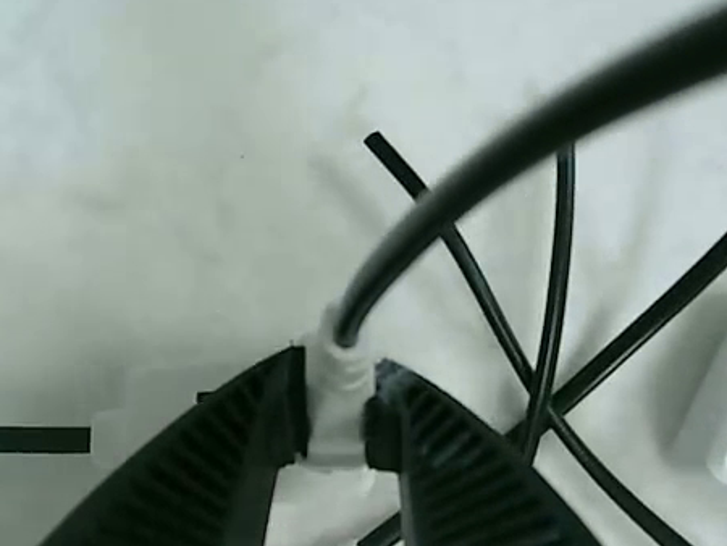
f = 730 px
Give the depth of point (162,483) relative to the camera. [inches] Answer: Roughly 3.9 inches.
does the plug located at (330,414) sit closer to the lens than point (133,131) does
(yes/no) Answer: yes
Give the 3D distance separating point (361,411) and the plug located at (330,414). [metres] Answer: They're about 0.005 metres apart.
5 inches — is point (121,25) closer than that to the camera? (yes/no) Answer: no
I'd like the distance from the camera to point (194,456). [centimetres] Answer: About 10.4 centimetres.
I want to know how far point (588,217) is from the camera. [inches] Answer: Maybe 7.0 inches.
